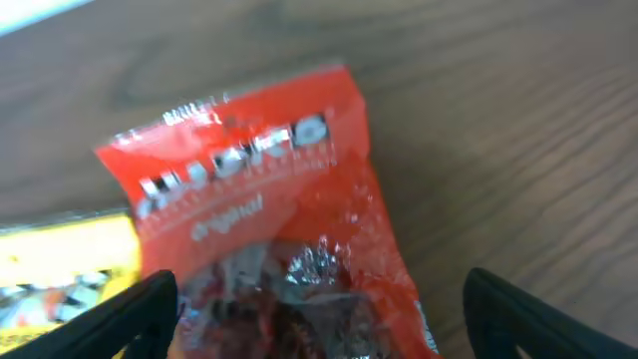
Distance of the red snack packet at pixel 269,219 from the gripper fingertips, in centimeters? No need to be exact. 3
